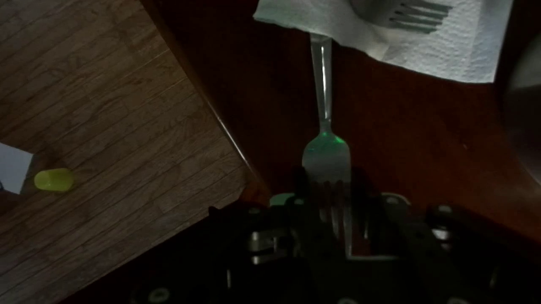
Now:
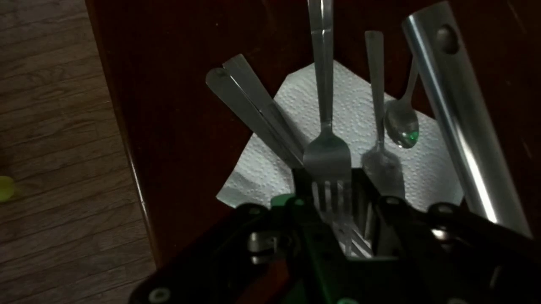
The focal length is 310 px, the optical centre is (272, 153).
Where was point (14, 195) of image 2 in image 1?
[74, 183]
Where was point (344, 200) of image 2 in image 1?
moved
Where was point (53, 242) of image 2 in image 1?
[120, 215]
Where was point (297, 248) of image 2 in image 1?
on the gripper
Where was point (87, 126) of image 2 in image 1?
[116, 104]
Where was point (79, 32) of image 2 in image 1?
[79, 16]
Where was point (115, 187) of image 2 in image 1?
[158, 153]
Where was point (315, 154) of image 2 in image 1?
moved
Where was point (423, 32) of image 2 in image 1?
out of view
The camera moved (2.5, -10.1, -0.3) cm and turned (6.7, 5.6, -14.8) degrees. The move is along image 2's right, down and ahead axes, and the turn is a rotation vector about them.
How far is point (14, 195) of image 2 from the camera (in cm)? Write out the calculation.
Match in image 1: (74, 183)
Lens distortion: small
Corrected for the turn = (74, 183) rotated by (-6.7, -5.6, 14.8) degrees = (20, 163)
Shift in y = 163 - 195 = -32 px
Pixels from centre = 163 - 153 = 10 px
Depth = (focal length · move down - pixels from centre · move ahead) / shift = (310 · (-10.1) - 10 · (-0.3)) / (-32) = (-3131 - (-3)) / (-32) = -3128 / (-32) = 97.8 cm
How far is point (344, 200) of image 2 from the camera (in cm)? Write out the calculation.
Match in image 1: it moved, so can't triangulate
Depth by eye ≈ 17.6 cm
